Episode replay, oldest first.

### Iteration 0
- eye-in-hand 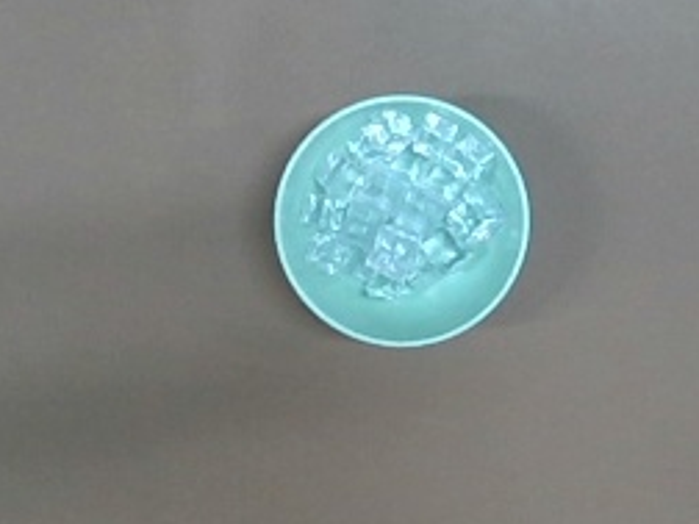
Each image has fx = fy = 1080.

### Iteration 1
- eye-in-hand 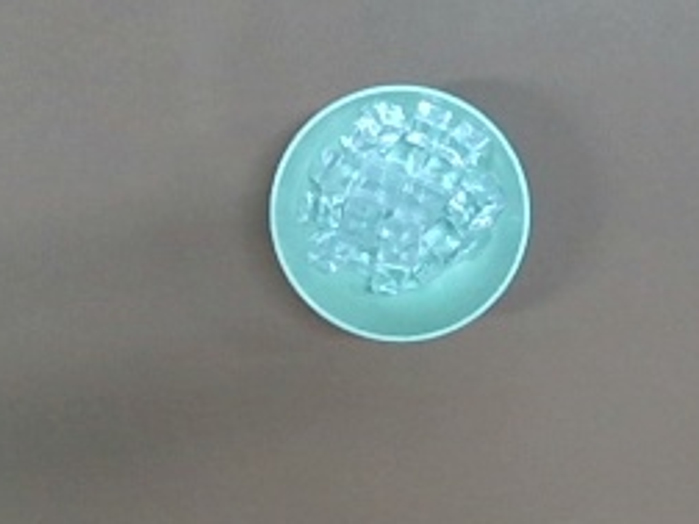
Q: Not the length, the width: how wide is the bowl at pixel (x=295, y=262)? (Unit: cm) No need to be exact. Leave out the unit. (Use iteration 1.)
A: 14
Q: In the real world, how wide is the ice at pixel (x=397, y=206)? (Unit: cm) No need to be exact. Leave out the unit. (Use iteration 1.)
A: 11
